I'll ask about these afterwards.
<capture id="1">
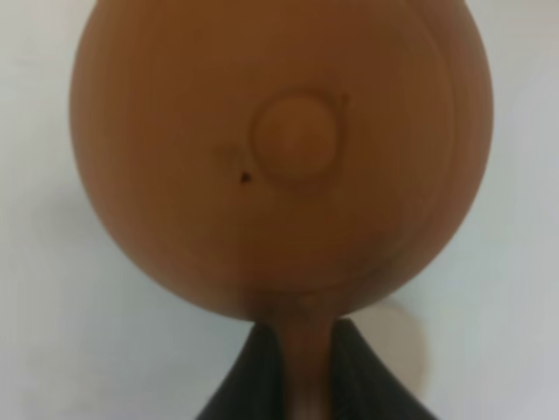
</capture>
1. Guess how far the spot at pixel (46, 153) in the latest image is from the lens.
~19.7 cm
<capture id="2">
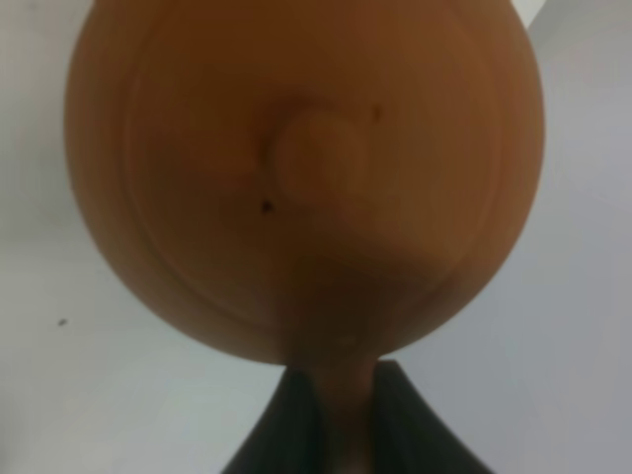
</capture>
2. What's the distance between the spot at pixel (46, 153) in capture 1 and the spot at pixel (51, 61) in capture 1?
~3.3 cm
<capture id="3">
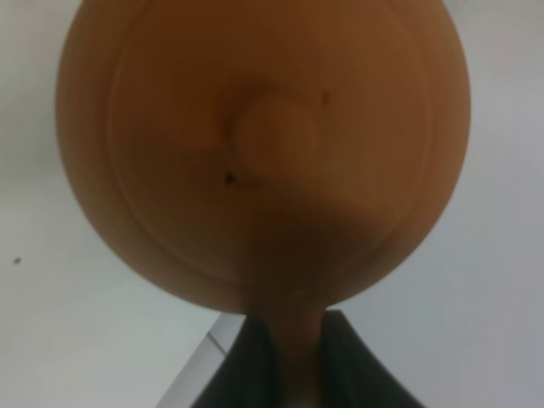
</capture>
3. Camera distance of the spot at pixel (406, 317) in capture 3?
~44.2 cm
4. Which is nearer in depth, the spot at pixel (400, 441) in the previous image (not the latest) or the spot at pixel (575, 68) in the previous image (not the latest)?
The spot at pixel (400, 441) in the previous image (not the latest)
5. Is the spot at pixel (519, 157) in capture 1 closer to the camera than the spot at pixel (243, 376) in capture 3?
No
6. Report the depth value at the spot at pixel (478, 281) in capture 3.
~41.8 cm
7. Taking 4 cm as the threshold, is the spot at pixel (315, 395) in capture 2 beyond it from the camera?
Yes
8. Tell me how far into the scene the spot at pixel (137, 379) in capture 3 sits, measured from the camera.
~39.0 cm
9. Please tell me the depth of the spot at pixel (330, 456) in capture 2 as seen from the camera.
~11.0 cm
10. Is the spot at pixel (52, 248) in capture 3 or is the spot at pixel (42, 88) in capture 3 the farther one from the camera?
The spot at pixel (52, 248) in capture 3
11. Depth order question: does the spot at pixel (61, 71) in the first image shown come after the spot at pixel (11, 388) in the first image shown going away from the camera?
No
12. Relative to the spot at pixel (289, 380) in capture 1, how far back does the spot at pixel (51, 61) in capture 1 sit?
~7.6 cm
